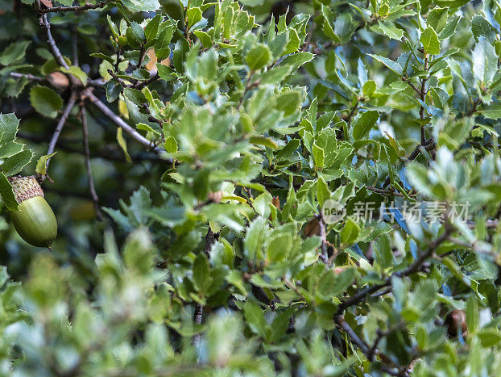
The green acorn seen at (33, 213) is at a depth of 38.7 cm.
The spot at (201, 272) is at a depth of 28.9 cm.
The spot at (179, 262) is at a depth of 29.7 cm.
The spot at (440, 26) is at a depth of 35.7 cm.
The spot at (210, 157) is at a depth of 26.5 cm.
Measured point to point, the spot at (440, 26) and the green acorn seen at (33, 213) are 18.1 cm apart.
